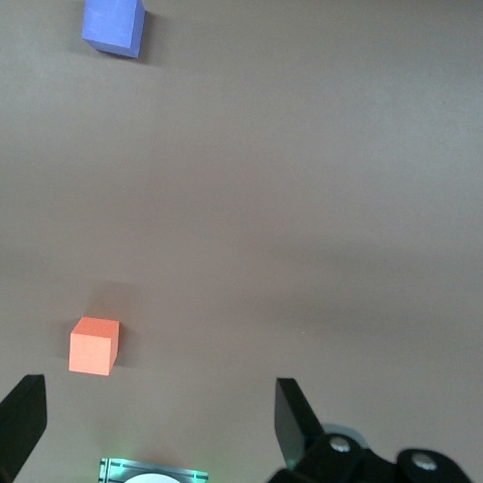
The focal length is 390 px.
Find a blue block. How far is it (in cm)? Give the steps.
Pixel: (112, 27)
Edges: (84, 22), (142, 29)
Size in pixels = √((142 − 84)² + (29 − 22)²) = 58 px
True size ≈ 7.1 cm
Distance from the camera = focal length × true size ÷ size in pixels = 390 × 7.1 ÷ 58 = 47.7 cm
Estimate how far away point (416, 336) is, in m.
0.617
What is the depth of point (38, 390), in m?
0.143
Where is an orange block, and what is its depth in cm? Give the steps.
Pixel: (94, 336)
Edges: (90, 372), (96, 319)
Size in pixels = √((96 − 90)² + (372 − 319)²) = 53 px
True size ≈ 7.9 cm
Distance from the camera = focal length × true size ÷ size in pixels = 390 × 7.9 ÷ 53 = 58.1 cm
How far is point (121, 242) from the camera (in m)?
0.591
